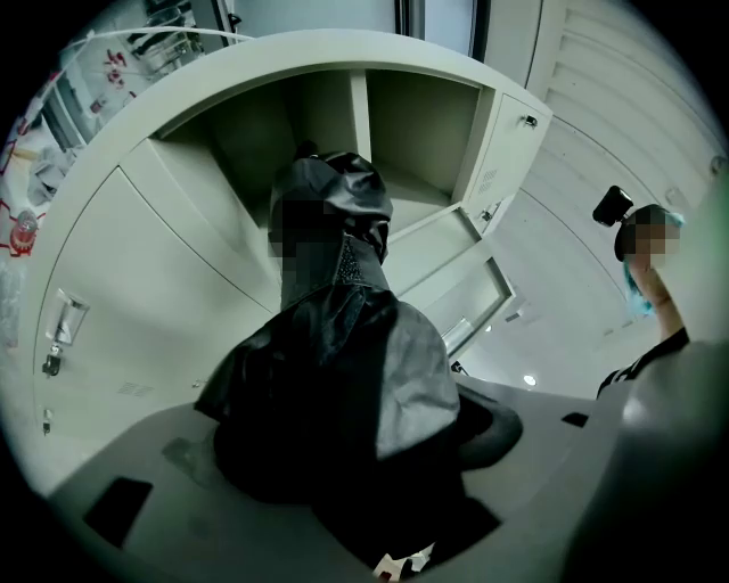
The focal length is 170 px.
The depth of the surface at (466, 233) is 0.339 m.
The scene depth at the surface at (494, 180) is 0.345 m.
The surface at (471, 286) lies at roughly 0.326 m from the camera.
Depth-wise, of the surface at (414, 293) and the surface at (221, 279), the nearer is the surface at (221, 279).
